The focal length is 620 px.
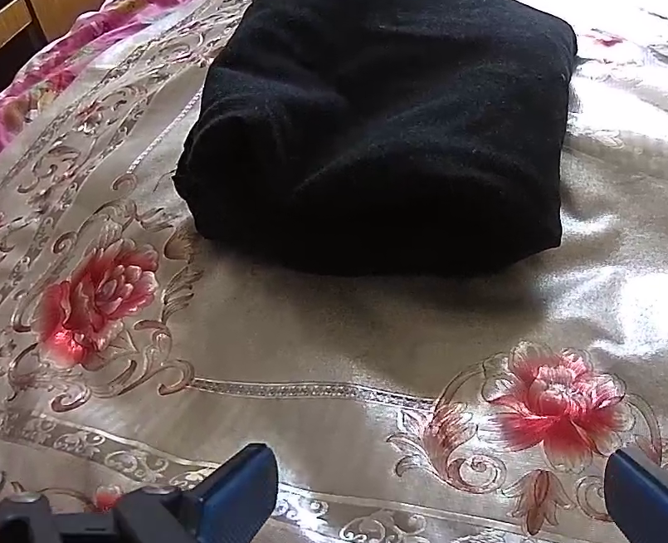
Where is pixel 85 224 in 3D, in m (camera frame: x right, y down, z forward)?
(-0.173, -0.034, 0.405)

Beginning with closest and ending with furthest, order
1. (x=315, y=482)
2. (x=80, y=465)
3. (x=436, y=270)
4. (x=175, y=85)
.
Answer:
(x=315, y=482)
(x=80, y=465)
(x=436, y=270)
(x=175, y=85)

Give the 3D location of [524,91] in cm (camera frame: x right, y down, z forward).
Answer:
(9.0, -8.9, 28.3)

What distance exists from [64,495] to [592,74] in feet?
1.255

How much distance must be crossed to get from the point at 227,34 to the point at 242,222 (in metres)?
0.335

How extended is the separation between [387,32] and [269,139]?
121 millimetres

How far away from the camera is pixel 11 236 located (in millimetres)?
426

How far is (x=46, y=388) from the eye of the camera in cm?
29.6

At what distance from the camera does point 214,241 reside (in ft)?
1.162

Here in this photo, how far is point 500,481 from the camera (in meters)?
0.190

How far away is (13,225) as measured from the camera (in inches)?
17.10

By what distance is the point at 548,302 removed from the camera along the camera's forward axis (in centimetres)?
25.6

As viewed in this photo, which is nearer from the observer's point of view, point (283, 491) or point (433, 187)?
point (283, 491)

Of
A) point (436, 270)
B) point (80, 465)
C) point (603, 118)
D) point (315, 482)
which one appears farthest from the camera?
point (603, 118)

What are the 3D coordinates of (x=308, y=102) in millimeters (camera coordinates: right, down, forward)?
(-15, -85, 307)

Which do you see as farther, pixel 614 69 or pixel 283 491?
pixel 614 69

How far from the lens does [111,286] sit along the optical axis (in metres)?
0.351

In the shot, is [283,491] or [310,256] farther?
[310,256]

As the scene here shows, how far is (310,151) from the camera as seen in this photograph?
29.8 cm

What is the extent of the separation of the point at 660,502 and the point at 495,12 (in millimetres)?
319

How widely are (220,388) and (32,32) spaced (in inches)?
48.65

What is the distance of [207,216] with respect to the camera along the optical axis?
33.1 centimetres

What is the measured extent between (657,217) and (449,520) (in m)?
0.190
